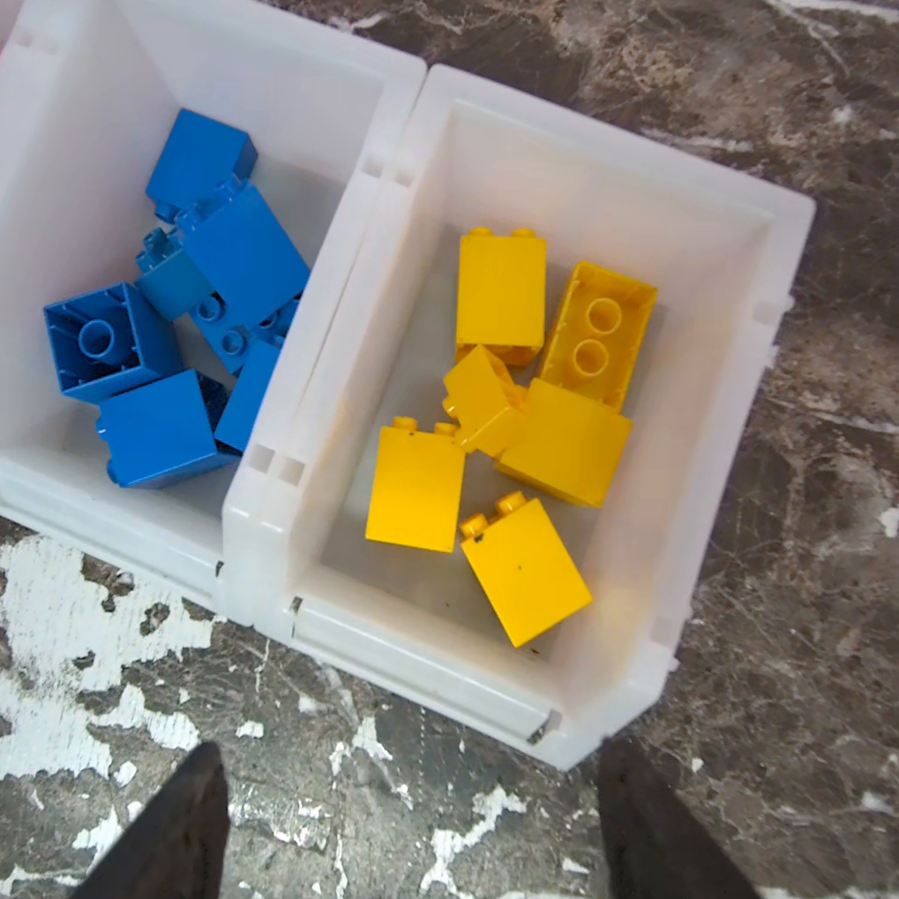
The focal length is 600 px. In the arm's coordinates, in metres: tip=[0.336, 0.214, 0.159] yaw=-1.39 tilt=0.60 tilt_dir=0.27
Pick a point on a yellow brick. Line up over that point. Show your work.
Yellow brick: pixel (516, 554)
Going straight down, the gripper lands at: (424, 643)
Offset right in the image ≈ 0.032 m
Offset up in the image ≈ 0.027 m
Image right, in the arm's axes = (cos(yaw), sin(yaw)) = (cos(-1.39), sin(-1.39)) = (0.180, -0.984)
Image up, in the arm's axes = (-sin(yaw), cos(yaw)) = (0.984, 0.180)
Move = offset right × image right + offset up × image up = 0.032 × (0.180, -0.984) + 0.027 × (0.984, 0.180) = (0.032, -0.027) m
Target = tip + move = (0.336, 0.214) + (0.032, -0.027) = (0.368, 0.187) m
Length of the move = √(0.032² + (-0.027)²) = 0.042 m
Lined up to begin with (within 0.02 m)? 0.042 ≥ 0.02, so no
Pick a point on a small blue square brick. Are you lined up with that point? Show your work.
Small blue square brick: pixel (110, 337)
Going straight down, the gripper lands at: (424, 643)
Offset right in the image ≈ -0.118 m
Offset up in the image ≈ 0.103 m
Image right, in the arm's axes = (cos(yaw), sin(yaw)) = (cos(-1.39), sin(-1.39)) = (0.180, -0.984)
Image up, in the arm's axes = (-sin(yaw), cos(yaw)) = (0.984, 0.180)
Move = offset right × image right + offset up × image up = -0.118 × (0.180, -0.984) + 0.103 × (0.984, 0.180) = (0.080, 0.135) m
Target = tip + move = (0.336, 0.214) + (0.080, 0.135) = (0.416, 0.349) m
Length of the move = √(0.080² + 0.135²) = 0.157 m
Lined up (within 0.02 m)? 0.157 ≥ 0.02, so no
